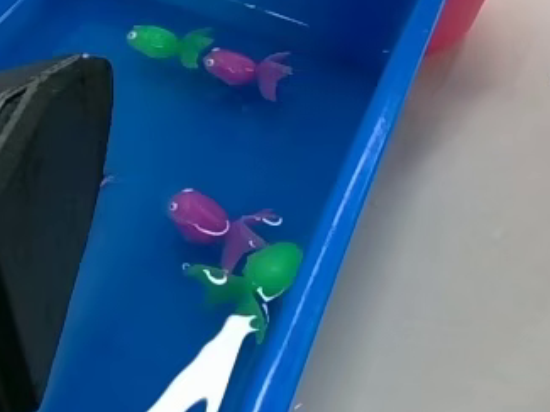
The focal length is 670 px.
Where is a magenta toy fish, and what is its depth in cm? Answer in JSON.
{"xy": [231, 66], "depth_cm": 30.1}
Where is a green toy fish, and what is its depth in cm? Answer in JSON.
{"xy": [271, 267], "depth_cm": 24.0}
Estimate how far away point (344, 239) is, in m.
0.191
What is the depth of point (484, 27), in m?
0.393
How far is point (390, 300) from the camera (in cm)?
25.9
